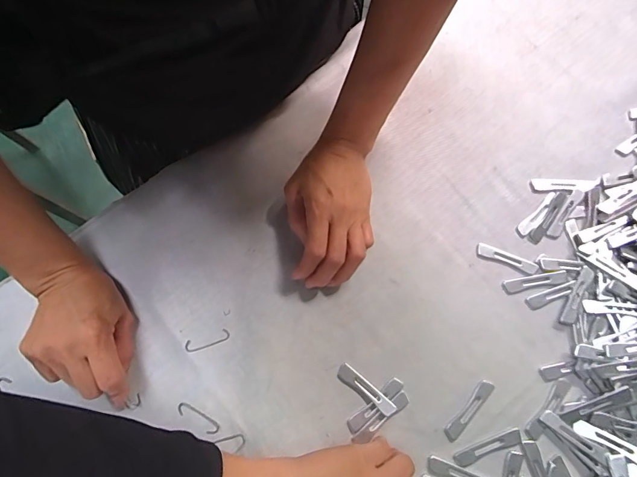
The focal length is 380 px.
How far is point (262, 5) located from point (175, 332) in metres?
0.283

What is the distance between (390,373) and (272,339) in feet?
0.355

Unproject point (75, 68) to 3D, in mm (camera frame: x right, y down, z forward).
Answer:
(-186, -130, 287)

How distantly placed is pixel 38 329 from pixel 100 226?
112mm

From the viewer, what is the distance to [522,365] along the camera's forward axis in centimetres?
33.3

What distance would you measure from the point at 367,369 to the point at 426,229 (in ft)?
0.477

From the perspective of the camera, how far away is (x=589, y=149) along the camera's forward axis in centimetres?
39.3

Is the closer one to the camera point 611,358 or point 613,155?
point 611,358

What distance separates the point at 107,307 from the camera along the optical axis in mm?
314

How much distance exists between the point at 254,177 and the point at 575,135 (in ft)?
1.120

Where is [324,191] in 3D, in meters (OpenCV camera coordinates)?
(0.005, -0.041, 0.327)

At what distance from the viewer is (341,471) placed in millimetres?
240

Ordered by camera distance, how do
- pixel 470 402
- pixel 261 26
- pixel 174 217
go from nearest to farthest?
pixel 261 26, pixel 470 402, pixel 174 217

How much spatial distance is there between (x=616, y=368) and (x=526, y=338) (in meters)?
0.070

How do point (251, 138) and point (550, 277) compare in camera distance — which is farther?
point (251, 138)

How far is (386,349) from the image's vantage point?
335mm

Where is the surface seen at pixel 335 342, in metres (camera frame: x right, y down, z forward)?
(0.015, 0.094, 0.338)

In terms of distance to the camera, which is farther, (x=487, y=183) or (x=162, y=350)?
(x=487, y=183)

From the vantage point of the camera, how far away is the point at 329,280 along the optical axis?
1.102ft

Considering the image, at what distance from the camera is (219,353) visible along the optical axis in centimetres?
34.0

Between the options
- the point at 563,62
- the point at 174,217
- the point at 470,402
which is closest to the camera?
the point at 470,402

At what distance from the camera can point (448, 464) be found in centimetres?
31.0

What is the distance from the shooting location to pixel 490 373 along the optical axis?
0.330 metres
